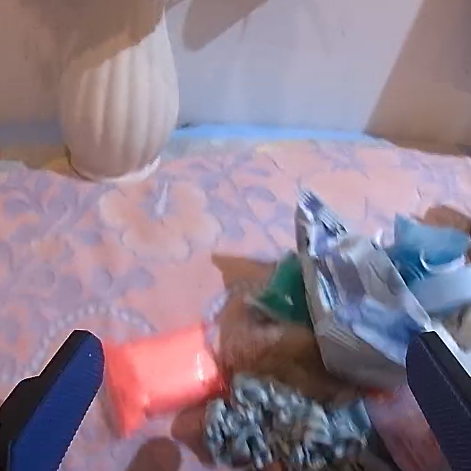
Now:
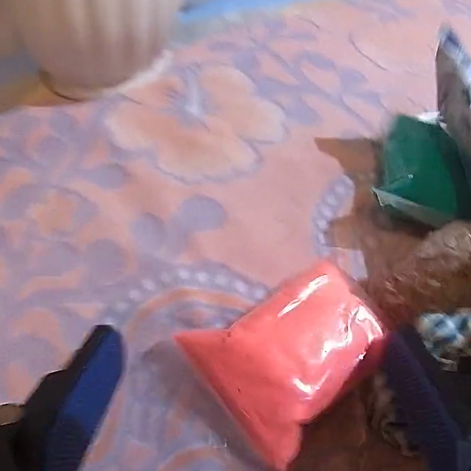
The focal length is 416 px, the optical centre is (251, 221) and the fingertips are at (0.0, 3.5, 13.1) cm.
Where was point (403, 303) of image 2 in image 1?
[232, 363]
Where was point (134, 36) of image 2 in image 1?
[132, 146]
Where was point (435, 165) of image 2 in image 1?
[297, 286]
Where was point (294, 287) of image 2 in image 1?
[171, 333]
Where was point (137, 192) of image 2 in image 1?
[103, 253]
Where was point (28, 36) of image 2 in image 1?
[63, 118]
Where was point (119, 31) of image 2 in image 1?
[122, 139]
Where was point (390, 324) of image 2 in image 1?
[223, 372]
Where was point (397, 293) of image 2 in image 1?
[232, 356]
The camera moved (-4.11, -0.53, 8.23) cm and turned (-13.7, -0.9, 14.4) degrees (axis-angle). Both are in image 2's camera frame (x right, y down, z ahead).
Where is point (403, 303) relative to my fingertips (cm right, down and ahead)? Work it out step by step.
Same point in image 1: (232, 363)
Lens distortion: large, but it mostly cancels out here
Corrected for the turn = (232, 363) rotated by (13.7, 0.9, -14.4) degrees = (261, 259)
Shift in x = 261 - 403 = -142 px
Pixels from centre = 261 - 251 = 10 px
Depth = (focal length * move right - pixels from centre * move ahead) / shift = (416 * (-4.11) - 10 * 8.23) / (-142) = (-1709.76 - 82.3) / (-142) = -1792.06 / (-142) = 12.6 cm
Right of the camera: about 4.9 cm
Down from the camera: about 2.6 cm
From the fingertips = (right, down, depth) - fingertips = (4.9, 2.6, 12.6) - (0.0, 3.5, 13.1) = (4.9, -0.9, -0.5) cm
Between the fingers? maybe
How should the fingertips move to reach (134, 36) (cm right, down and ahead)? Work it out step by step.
Same point in image 1: (132, 146)
Lens distortion: too large to triangulate
Estimated depth: about 18.1 cm
Right of the camera: about -5.7 cm
Down from the camera: about -8.9 cm
From the fingertips = (right, down, depth) - fingertips = (-5.7, -8.9, 18.1) - (0.0, 3.5, 13.1) = (-5.7, -12.4, 5.0) cm
Between the fingers? no
